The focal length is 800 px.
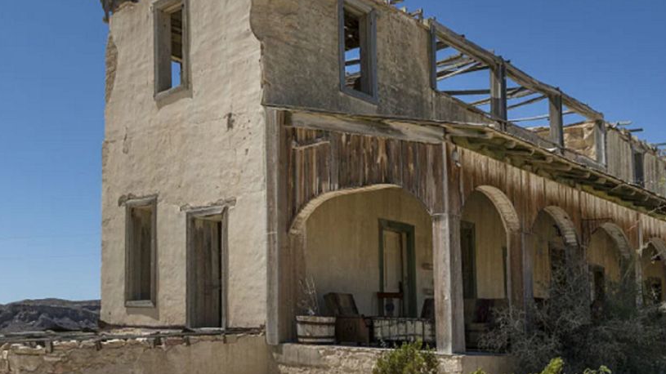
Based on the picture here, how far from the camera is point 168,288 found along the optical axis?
1298cm

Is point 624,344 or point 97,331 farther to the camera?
point 97,331

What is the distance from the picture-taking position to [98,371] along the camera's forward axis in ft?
31.2

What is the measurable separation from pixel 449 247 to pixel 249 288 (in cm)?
324

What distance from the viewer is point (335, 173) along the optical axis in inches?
431

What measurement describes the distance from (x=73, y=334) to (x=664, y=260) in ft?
38.2

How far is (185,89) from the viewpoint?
517 inches

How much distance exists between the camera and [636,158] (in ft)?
75.1

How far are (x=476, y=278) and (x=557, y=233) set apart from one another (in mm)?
3403

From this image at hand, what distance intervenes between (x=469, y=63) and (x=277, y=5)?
5.54 metres

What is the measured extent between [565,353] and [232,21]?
22.5 ft

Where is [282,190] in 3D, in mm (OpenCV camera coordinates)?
(-724, 52, 11481)

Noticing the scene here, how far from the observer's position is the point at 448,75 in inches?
662

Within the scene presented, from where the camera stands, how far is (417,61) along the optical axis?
14625 mm

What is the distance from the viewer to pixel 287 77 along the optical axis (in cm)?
1212

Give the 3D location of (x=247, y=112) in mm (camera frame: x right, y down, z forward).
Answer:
(-1274, -1110, 11949)

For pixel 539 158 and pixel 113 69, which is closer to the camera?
pixel 539 158

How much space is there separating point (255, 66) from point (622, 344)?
639 centimetres

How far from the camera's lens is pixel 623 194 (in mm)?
13995

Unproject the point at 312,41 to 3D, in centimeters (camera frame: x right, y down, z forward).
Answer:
(-32, -230, 1267)
